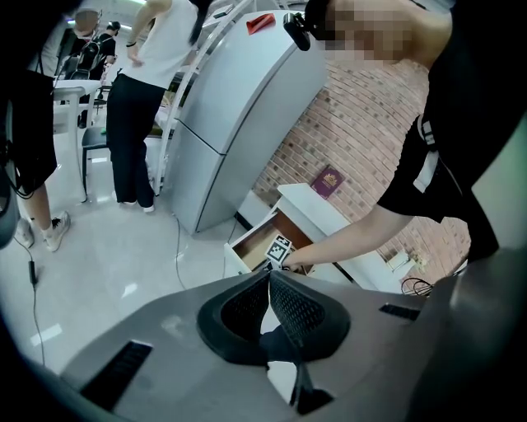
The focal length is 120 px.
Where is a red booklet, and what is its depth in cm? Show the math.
Pixel: (327, 180)
Endpoints: (318, 173), (336, 189)
Size in the image = √((336 - 318)² + (189 - 173)²) = 24 px
Actual size ≈ 17.0 cm
Distance from the camera = focal length · actual size / size in the image = 120 · 17.0 / 24 = 85.0 cm
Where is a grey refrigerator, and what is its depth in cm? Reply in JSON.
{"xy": [240, 124], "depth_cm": 48.9}
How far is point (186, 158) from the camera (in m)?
0.65
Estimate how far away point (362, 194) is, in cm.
78.9
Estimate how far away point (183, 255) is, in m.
0.74
